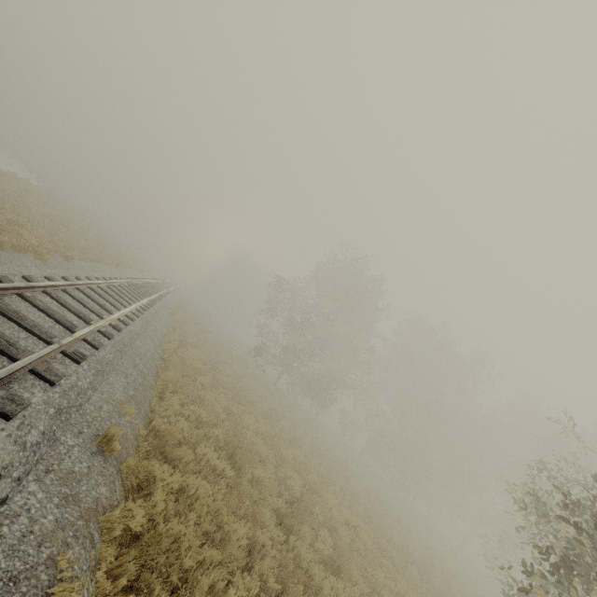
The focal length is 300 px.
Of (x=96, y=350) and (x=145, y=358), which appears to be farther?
(x=145, y=358)

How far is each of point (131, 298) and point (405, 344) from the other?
101 feet

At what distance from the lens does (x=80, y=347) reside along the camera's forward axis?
21.3 feet

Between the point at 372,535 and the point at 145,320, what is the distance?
12760mm

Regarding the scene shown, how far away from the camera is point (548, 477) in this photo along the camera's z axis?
10.2 metres

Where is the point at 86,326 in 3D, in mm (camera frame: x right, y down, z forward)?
(-5521, 716, 7766)

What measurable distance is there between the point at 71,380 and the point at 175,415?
3.93 meters

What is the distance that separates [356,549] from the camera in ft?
32.5

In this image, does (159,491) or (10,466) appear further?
(159,491)

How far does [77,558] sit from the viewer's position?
302 centimetres

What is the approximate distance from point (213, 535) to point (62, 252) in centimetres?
1315

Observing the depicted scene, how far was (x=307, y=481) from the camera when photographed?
11750mm

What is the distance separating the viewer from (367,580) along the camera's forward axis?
7703mm

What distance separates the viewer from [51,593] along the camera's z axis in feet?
8.48

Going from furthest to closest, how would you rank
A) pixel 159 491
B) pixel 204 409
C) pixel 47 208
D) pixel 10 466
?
1. pixel 47 208
2. pixel 204 409
3. pixel 159 491
4. pixel 10 466

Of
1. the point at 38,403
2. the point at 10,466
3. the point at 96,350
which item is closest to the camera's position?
the point at 10,466

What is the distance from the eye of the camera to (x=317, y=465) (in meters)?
15.8

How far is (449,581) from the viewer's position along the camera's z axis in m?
13.2

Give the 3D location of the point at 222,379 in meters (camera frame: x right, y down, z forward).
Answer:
(-3.87, 4.11, 15.20)

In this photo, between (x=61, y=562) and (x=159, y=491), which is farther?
(x=159, y=491)
